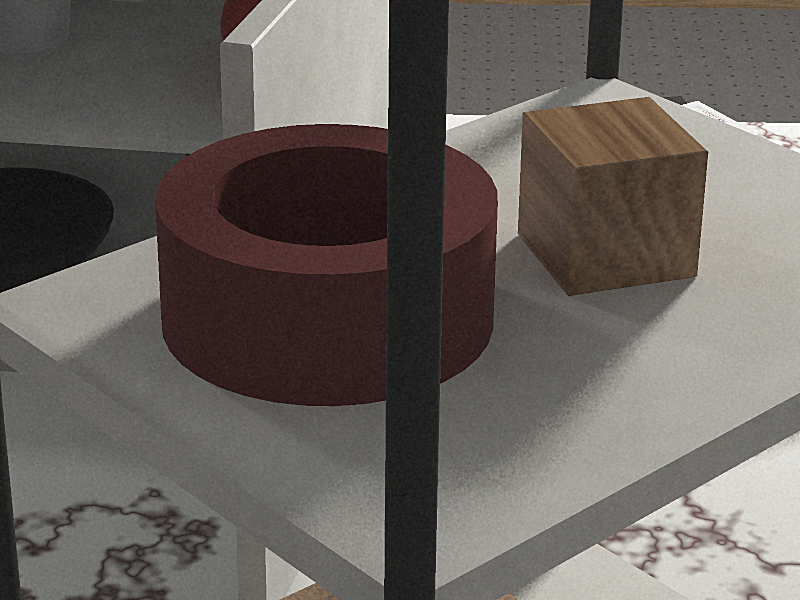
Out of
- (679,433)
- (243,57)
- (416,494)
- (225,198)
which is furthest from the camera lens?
(243,57)

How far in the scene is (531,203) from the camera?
0.755 metres

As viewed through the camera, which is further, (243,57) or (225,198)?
(243,57)

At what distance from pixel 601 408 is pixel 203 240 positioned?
5.45 inches

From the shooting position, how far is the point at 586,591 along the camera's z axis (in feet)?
3.230

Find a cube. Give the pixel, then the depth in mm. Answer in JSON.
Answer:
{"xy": [611, 195], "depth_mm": 718}

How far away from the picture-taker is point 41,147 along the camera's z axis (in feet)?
4.389

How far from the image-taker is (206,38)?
122.9 centimetres

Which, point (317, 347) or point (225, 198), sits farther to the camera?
point (225, 198)

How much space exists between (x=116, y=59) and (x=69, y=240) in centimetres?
14.9

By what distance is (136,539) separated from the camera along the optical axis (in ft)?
3.427

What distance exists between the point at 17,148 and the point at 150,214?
0.095 metres

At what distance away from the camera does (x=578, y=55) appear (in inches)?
159.51

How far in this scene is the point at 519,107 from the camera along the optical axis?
2.880ft

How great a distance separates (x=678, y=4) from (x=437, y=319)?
3.848m

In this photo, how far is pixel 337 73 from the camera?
0.962 m

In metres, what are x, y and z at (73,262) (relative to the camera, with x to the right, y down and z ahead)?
(-0.194, -0.022, 1.237)

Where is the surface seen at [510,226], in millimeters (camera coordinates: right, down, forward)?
(41, -28, 780)
